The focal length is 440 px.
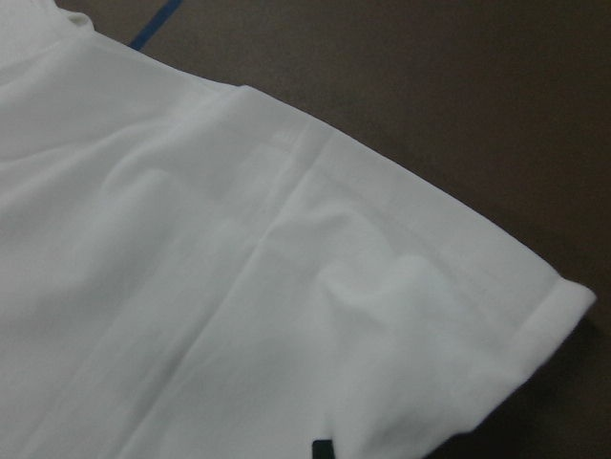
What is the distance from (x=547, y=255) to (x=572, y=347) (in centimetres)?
3.5

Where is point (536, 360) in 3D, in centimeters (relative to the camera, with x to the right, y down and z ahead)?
(8.4, 4.8, 16.1)

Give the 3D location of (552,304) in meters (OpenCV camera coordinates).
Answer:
(0.093, 0.029, 0.167)

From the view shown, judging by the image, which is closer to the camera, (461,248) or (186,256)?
(461,248)

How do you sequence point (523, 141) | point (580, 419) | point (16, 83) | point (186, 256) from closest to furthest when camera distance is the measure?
point (580, 419), point (523, 141), point (186, 256), point (16, 83)

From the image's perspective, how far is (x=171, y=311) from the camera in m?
0.21

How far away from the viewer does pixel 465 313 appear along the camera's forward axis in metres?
0.17

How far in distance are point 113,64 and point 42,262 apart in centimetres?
12.1

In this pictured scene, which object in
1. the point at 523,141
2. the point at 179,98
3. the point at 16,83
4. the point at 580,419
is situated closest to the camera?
the point at 580,419

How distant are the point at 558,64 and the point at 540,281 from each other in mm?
99

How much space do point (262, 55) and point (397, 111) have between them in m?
0.08

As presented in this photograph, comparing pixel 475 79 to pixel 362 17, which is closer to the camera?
pixel 475 79

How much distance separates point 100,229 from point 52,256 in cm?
3.0

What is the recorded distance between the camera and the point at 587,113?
0.19 meters

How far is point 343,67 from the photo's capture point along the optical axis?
22.6 centimetres

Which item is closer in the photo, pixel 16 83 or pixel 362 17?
pixel 362 17

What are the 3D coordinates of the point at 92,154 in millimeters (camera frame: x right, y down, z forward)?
(-118, -41, 243)

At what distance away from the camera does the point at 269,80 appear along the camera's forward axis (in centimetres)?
23.6

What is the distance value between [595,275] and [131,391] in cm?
19.9

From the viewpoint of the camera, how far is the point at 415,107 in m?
0.21

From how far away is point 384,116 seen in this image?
0.21 m

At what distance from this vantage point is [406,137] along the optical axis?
8.11 inches

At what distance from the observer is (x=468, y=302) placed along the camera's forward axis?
0.567ft
